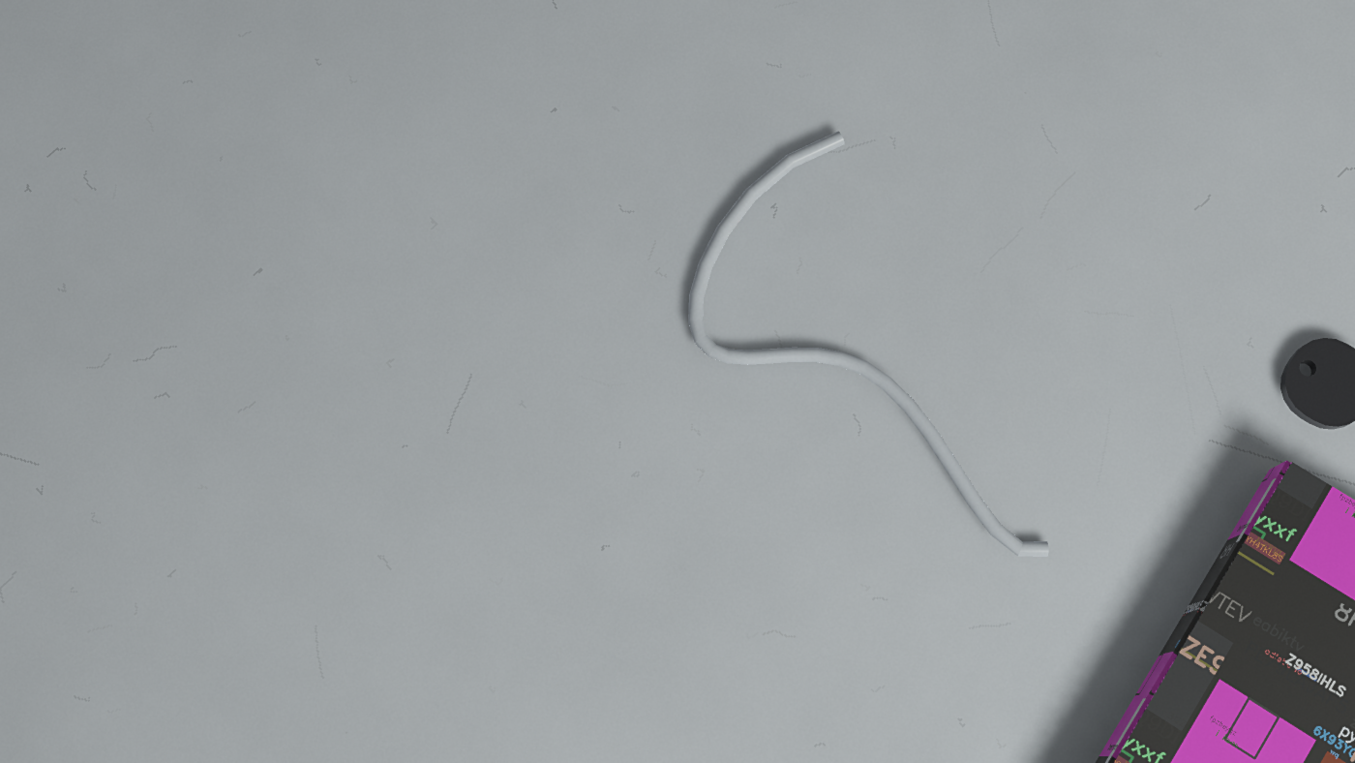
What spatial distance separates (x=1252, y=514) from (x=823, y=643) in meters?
0.10

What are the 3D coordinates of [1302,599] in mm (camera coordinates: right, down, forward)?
(141, 49, 400)

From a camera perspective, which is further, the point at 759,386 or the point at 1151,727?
the point at 759,386

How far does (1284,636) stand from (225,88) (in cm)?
28.6

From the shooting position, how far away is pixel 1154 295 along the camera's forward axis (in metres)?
0.43

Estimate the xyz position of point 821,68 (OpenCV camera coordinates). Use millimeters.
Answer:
(36, -78, 445)

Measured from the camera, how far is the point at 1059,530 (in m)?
0.42

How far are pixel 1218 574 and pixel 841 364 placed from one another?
9.9 centimetres

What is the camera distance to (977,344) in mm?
429

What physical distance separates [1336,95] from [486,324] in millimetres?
218

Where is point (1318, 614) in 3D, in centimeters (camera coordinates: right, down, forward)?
(14.4, 5.2, 40.0)

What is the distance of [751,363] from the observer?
42.6 cm

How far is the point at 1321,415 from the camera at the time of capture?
42.0 cm

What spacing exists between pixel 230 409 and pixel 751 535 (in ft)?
0.42

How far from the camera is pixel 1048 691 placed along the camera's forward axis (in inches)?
16.19

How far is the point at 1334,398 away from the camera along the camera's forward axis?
16.56 inches

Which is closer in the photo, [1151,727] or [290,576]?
[1151,727]

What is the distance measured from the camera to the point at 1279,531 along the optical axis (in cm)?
40.4

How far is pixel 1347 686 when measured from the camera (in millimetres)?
396

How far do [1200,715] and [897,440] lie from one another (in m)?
0.09
